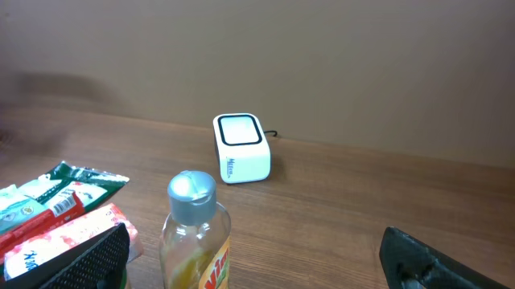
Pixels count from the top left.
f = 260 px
Prompt: teleop check: sideways distance from claw to the package at x=45, y=246? Use a full sentence.
Response: The side-to-side move that centers the gripper on the package at x=45, y=246 is 149 millimeters left.

Prompt: You're trying to reach the yellow bottle at x=194, y=242. Move left or right? Use a full sentence.
Response: In this image, the yellow bottle at x=194, y=242 sits on the gripper's left.

Prompt: The yellow bottle at x=194, y=242: does the gripper go up or down in its camera picture to point straight at it? Use a full sentence.
Response: In the camera picture, the vertical way to aim at the yellow bottle at x=194, y=242 is down.

Prompt: on the wrist cam picture how far up or down is the package at x=45, y=246 from where the fingers aim
Use a full sentence.
Response: In the end effector frame, the vertical misalignment between the approach axis and the package at x=45, y=246 is 72 millimeters down.

Prompt: How far ahead of the fingertips, along the approach axis, is the package at x=45, y=246? Use a full sentence.
Response: Only counting the approach direction, the package at x=45, y=246 is forward of the fingertip plane by 64 millimeters.

Prompt: After a 80 millimeters push forward along its pointing axis, is the end effector still shy of the yellow bottle at x=194, y=242?
Response: no

